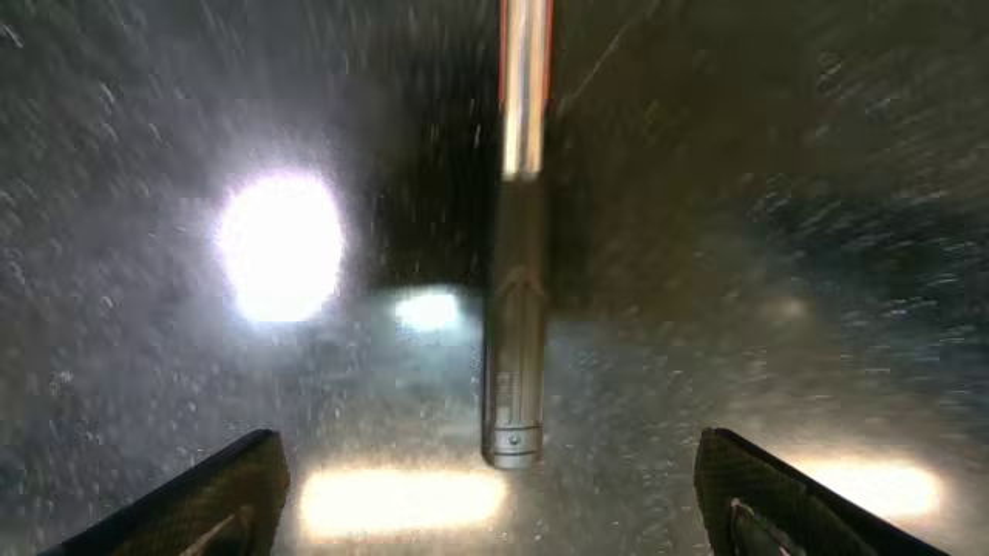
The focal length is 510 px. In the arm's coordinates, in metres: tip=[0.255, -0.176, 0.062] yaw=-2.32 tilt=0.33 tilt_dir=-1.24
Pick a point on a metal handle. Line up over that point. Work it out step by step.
Metal handle: at (518, 232)
Where the gripper would land: (475, 292)
Offset right in the picture ≈ 0.014 m
Offset up in the picture ≈ 0.022 m
Picture right, in the arm's axes = (cos(yaw), sin(yaw)) = (cos(-2.32), sin(-2.32)) = (-0.681, -0.732)
Picture up, in the arm's axes = (-sin(yaw), cos(yaw)) = (0.732, -0.681)
Move = offset right · picture right + offset up · picture up = 0.014 · (-0.681, -0.732) + 0.022 · (0.732, -0.681) = (0.007, -0.025) m
New position = tip + move = (0.255, -0.176) + (0.007, -0.025) = (0.262, -0.201) m
Length of the move = √(0.007² + (-0.025)²) = 0.026 m
Already lined up (within 0.02 m)? 0.026 ≥ 0.02, so no
